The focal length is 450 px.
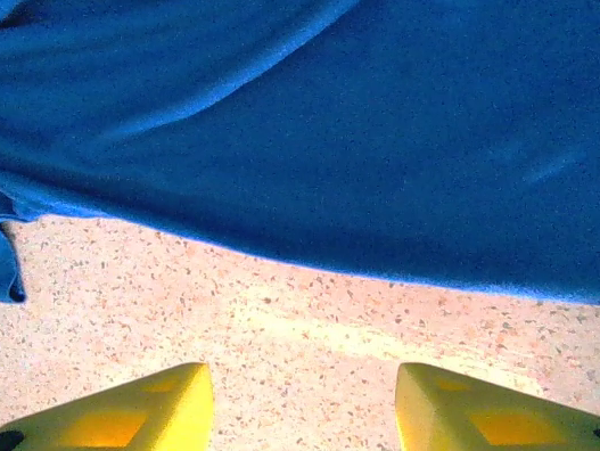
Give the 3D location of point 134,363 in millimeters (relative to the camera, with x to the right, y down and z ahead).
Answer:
(-97, 82, 262)

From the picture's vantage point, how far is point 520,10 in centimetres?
14.8

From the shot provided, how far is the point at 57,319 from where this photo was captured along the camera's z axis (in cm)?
27.9

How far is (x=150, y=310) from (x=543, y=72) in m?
0.216

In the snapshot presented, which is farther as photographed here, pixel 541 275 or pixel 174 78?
pixel 174 78

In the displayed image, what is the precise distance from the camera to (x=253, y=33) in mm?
184

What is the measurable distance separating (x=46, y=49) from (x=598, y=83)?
9.72 inches

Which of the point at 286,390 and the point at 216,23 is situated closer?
the point at 216,23

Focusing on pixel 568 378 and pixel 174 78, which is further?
pixel 174 78

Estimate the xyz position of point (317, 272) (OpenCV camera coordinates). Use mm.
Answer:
(8, 21, 203)

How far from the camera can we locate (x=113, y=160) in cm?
22.6

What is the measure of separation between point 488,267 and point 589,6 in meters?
0.093

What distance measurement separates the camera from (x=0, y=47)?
9.27 inches

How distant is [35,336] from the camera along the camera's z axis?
292 millimetres

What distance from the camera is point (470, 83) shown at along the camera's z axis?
0.159 metres

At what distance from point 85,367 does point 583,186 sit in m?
0.284

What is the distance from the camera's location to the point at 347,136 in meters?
0.180

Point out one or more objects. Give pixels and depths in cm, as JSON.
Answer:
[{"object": "blue t-shirt", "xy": [386, 112], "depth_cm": 17.2}]
